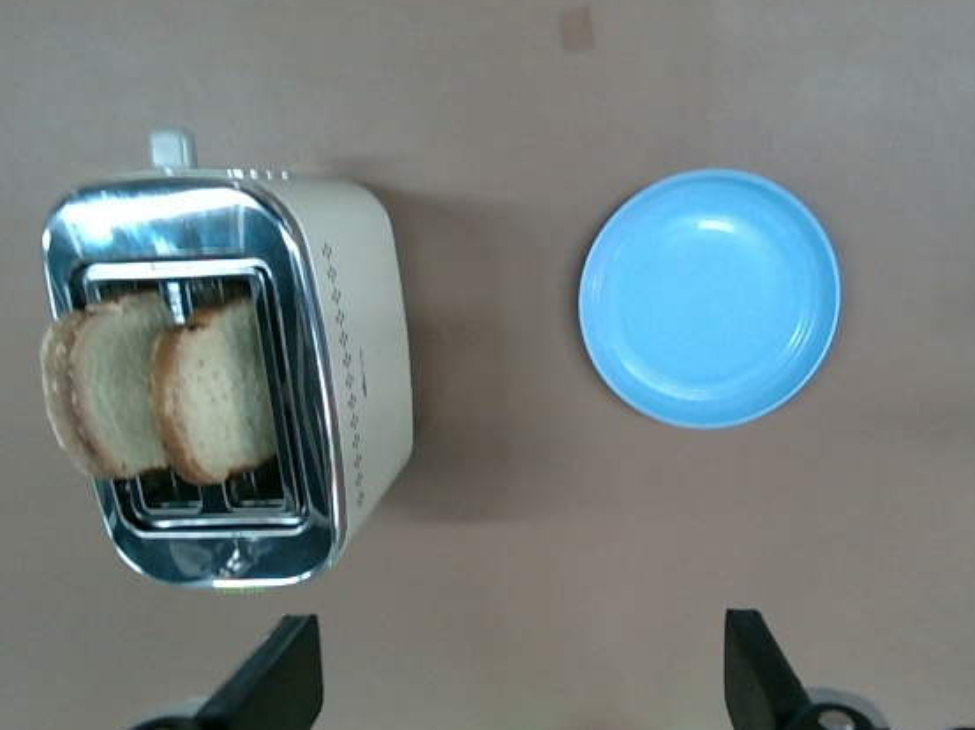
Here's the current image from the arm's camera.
Which half of the photo, right or left, would you crop off to keep the blue plate at x=711, y=293?
a. right
b. left
b.
Which gripper side, right or left, should face the toaster for a sideways push, as the camera sees it?
a. left
b. right
a.
Between the toaster and the image centre, which has the larger pixel x-coordinate, the object or the centre?
a. the object
b. the centre
b.
